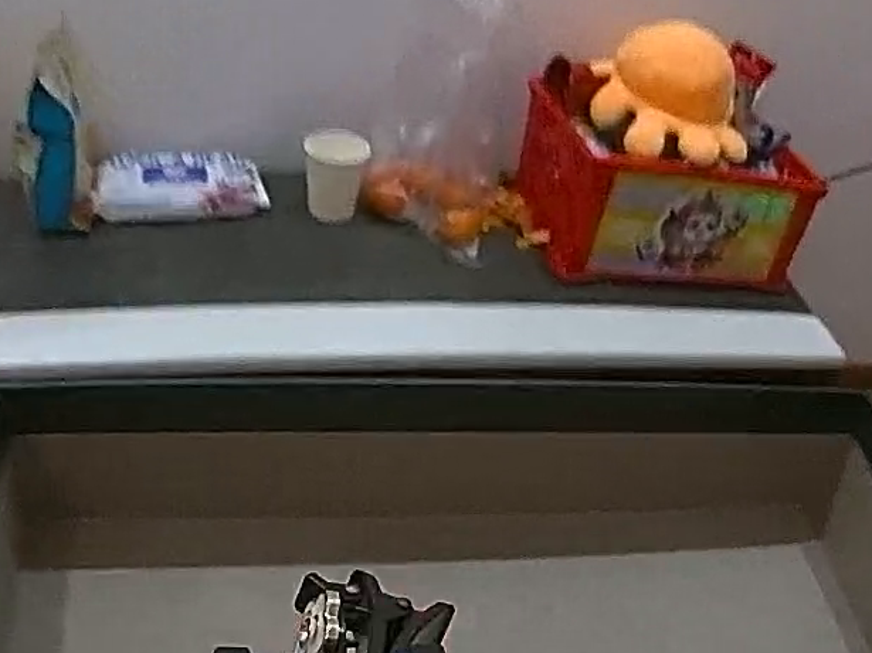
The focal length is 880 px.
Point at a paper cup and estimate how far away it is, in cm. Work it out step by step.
Position in the image: (335, 153)
Edges: (337, 129), (337, 223)
Apparent size = 223 − 129 = 94 px
Physical size ≈ 11.0 cm
Distance = focal length × physical size ÷ apparent size = 880 × 11.0 ÷ 94 = 103.0 cm
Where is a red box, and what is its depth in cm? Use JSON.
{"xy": [618, 217], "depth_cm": 89.9}
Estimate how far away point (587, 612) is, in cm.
25.7
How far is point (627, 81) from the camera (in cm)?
87.7
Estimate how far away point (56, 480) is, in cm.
24.4
